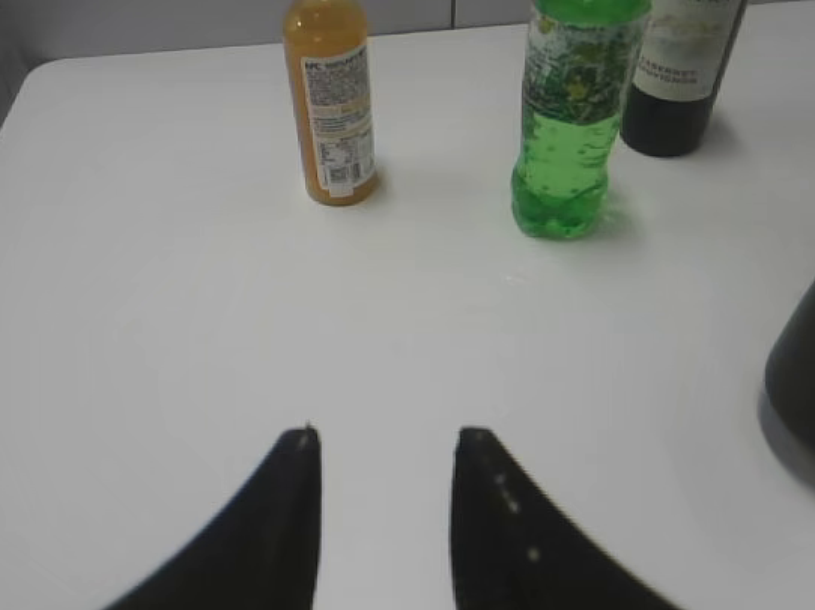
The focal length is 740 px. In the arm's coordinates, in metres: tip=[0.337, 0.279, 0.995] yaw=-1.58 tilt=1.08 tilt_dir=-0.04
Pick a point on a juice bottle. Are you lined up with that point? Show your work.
Juice bottle: pixel (333, 84)
Going straight down, the gripper lands: below the picture
Gap right in the picture ≈ -0.019 m
Gap up in the picture ≈ 0.332 m
Picture right, in the arm's axes = (cos(yaw), sin(yaw)) = (cos(-1.58), sin(-1.58)) = (-0.009, -1.000)
Picture up, in the arm's axes = (-sin(yaw), cos(yaw)) = (1.000, -0.009)
Move = gap right × picture right + gap up × picture up = -0.019 × (-0.009, -1.000) + 0.332 × (1.000, -0.009) = (0.332, 0.016) m
Goal = tip + move = (0.337, 0.279) + (0.332, 0.016) = (0.669, 0.295) m
Length of the move = √(0.332² + 0.016²) = 0.332 m
Lined up (within 0.02 m)? 0.332 ≥ 0.02, so no
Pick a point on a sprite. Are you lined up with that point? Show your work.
Sprite: pixel (573, 99)
Going straight down, the gripper lands: below the picture
Gap right in the picture ≈ 0.115 m
Gap up in the picture ≈ 0.295 m
Picture right, in the arm's axes = (cos(yaw), sin(yaw)) = (cos(-1.58), sin(-1.58)) = (-0.009, -1.000)
Picture up, in the arm's axes = (-sin(yaw), cos(yaw)) = (1.000, -0.009)
Move = gap right × picture right + gap up × picture up = 0.115 × (-0.009, -1.000) + 0.295 × (1.000, -0.009) = (0.294, -0.118) m
Goal = tip + move = (0.337, 0.279) + (0.294, -0.118) = (0.631, 0.161) m
Length of the move = √(0.294² + (-0.118)²) = 0.317 m
Lined up (within 0.02 m)? 0.317 ≥ 0.02, so no
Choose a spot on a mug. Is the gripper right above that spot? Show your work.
Mug: pixel (811, 377)
Going straight down, the gripper lands: below the picture
Gap right in the picture ≈ 0.203 m
Gap up in the picture ≈ 0.136 m
Picture right, in the arm's axes = (cos(yaw), sin(yaw)) = (cos(-1.58), sin(-1.58)) = (-0.009, -1.000)
Picture up, in the arm's axes = (-sin(yaw), cos(yaw)) = (1.000, -0.009)
Move = gap right × picture right + gap up × picture up = 0.203 × (-0.009, -1.000) + 0.136 × (1.000, -0.009) = (0.134, -0.204) m
Goal = tip + move = (0.337, 0.279) + (0.134, -0.204) = (0.471, 0.075) m
Length of the move = √(0.134² + (-0.204)²) = 0.244 m
Lined up (within 0.02 m)? 0.244 ≥ 0.02, so no
